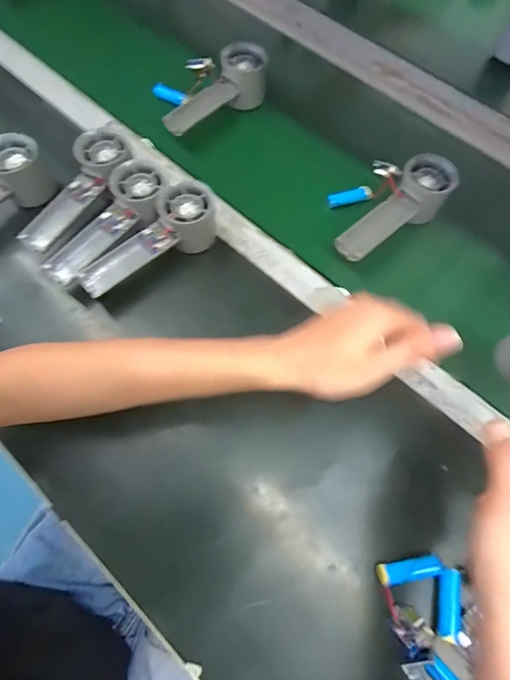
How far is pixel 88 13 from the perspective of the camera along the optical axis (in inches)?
27.35

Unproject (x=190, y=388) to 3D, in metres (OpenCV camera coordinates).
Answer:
(-0.051, 0.038, 0.298)

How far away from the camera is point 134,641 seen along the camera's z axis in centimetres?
43.0

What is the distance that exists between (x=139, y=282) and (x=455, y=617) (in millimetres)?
416

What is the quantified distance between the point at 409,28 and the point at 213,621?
1.028 metres

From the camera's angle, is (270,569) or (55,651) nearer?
(270,569)

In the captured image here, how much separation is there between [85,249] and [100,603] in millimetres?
411

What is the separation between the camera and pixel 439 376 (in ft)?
1.263

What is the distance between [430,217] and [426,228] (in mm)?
12

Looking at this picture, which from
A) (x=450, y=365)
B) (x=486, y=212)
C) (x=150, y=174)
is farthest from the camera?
(x=486, y=212)

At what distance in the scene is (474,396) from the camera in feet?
1.231

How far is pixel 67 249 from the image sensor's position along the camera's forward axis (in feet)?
1.286

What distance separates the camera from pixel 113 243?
1.308 ft

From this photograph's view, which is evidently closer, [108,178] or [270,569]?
[270,569]

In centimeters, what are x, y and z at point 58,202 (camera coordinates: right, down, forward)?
(-21.0, -14.7, 40.6)

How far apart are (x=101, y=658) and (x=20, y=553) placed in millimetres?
155

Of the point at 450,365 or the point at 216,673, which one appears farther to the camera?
the point at 450,365

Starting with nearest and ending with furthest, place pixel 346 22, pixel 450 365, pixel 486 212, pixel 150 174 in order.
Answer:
pixel 150 174, pixel 450 365, pixel 486 212, pixel 346 22

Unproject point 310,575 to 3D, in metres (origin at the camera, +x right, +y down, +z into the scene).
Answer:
(0.047, 0.199, 0.321)

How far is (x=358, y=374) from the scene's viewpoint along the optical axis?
0.893ft

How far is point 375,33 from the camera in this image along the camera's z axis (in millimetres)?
753

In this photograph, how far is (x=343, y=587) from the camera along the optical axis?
12.37 inches

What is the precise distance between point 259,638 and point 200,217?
0.376 metres
